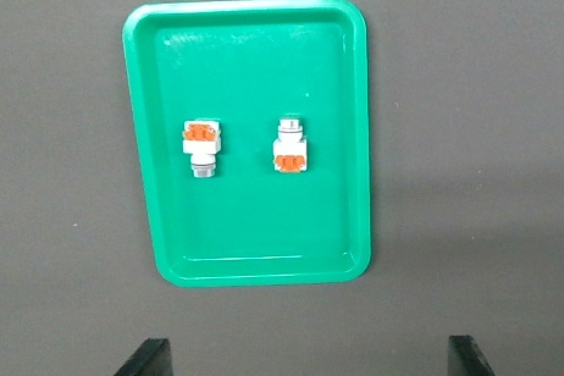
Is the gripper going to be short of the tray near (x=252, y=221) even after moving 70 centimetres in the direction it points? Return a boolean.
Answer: False
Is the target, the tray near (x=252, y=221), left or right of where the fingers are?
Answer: Left
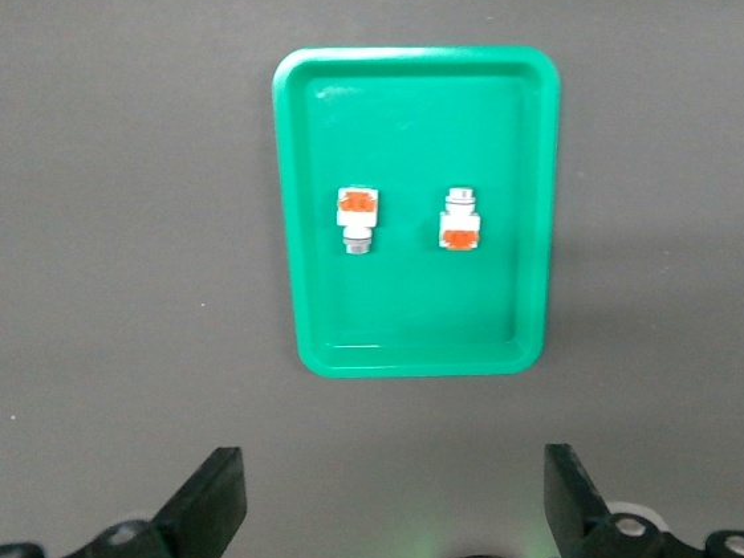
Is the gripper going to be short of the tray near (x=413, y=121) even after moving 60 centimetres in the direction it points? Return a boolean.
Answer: False
